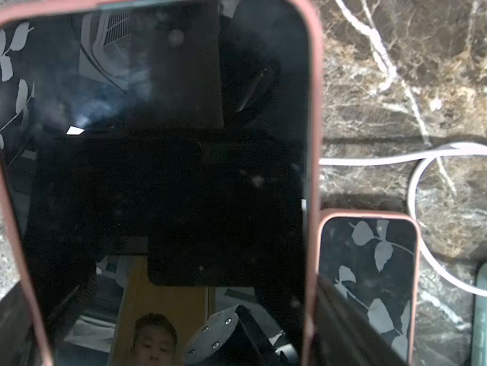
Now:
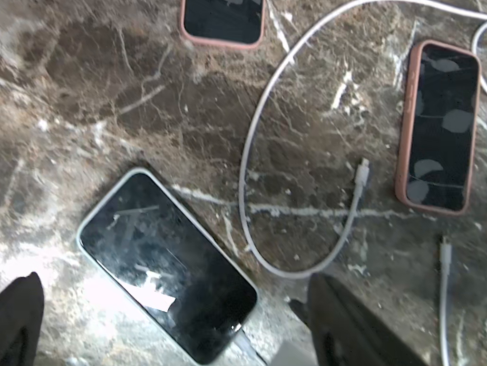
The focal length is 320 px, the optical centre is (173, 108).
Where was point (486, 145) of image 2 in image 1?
[437, 328]
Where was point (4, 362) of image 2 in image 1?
on the gripper
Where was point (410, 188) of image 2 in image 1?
out of view
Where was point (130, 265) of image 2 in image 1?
out of view
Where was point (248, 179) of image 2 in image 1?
out of view
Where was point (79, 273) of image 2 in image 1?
out of view
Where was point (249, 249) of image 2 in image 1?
out of view
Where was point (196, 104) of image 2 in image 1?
out of view
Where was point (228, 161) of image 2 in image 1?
out of view
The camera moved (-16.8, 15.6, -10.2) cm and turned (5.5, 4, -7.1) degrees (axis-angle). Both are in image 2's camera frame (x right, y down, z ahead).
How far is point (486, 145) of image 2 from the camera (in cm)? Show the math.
Same point in image 1: (437, 328)
Lens distortion: small, but non-square pixels can throw off triangulation
Depth ~ 32.7 cm
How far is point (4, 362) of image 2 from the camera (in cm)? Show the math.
Same point in image 1: it moves with the camera, so can't triangulate
Depth ~ 7.5 cm
